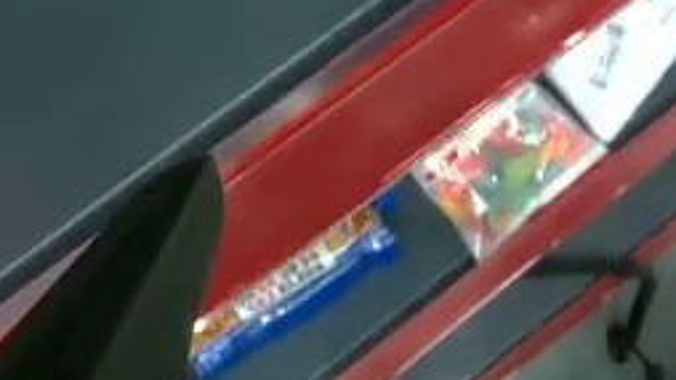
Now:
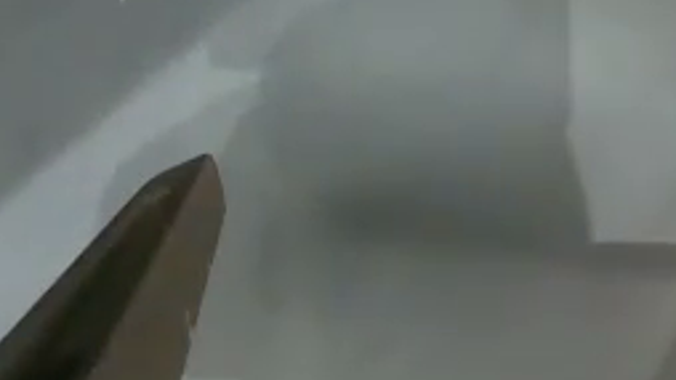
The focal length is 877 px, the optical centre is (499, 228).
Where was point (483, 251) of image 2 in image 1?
out of view
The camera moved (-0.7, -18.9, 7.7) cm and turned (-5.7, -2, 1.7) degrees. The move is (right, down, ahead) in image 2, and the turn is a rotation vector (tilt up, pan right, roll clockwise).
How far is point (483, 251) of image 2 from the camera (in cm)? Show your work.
Match in image 1: out of view, so can't triangulate
Estimated depth ≈ 15.8 cm
